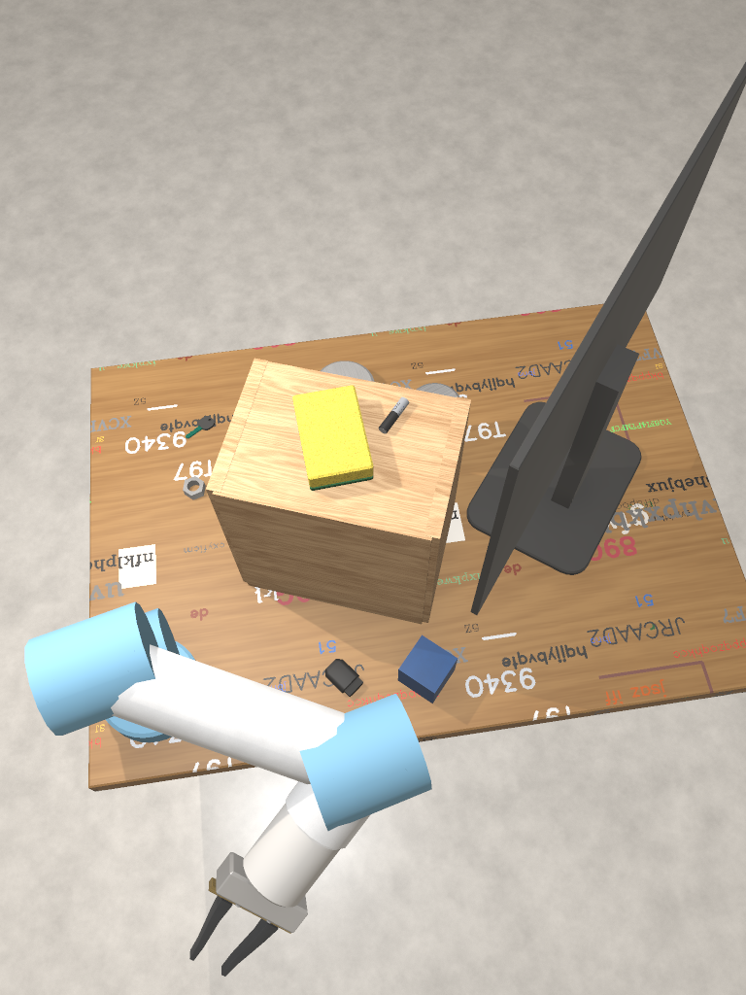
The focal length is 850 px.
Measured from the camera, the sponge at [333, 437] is 848 mm away.
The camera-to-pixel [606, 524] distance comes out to 1097 mm.
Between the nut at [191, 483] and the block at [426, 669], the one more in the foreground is the block.
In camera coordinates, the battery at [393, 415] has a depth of 879 mm.
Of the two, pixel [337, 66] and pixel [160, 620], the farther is pixel [337, 66].
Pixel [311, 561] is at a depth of 950 mm.
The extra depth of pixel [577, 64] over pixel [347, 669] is 1417 mm.
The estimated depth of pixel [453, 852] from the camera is 1489 mm.
